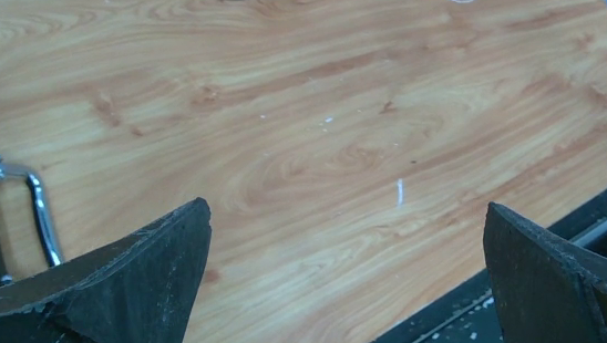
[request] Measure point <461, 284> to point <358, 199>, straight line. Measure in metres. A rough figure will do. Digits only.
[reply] 0.14
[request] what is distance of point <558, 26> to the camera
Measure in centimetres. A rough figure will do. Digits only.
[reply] 68
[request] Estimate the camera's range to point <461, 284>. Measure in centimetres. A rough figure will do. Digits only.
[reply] 48
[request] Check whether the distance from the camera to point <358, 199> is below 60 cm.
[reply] Yep
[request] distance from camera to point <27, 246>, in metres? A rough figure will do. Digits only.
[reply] 0.38
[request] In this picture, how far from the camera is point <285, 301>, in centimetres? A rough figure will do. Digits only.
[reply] 42
